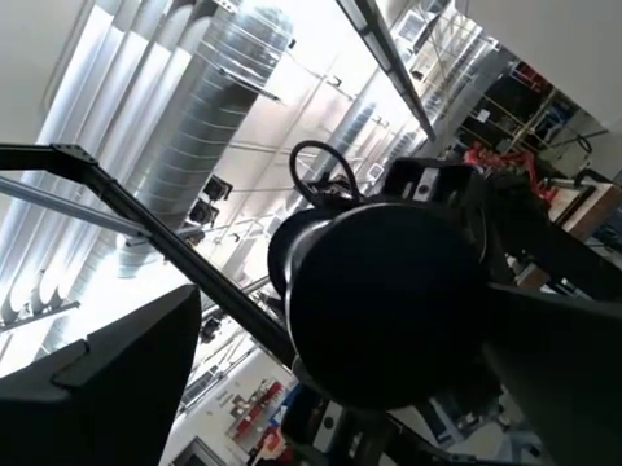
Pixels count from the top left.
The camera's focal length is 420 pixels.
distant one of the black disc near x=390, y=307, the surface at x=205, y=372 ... the surface at x=205, y=372
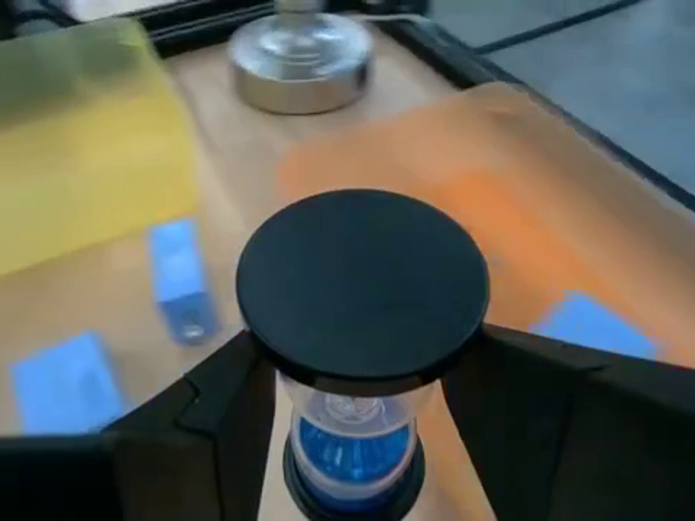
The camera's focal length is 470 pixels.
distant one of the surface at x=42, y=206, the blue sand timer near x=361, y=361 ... the surface at x=42, y=206
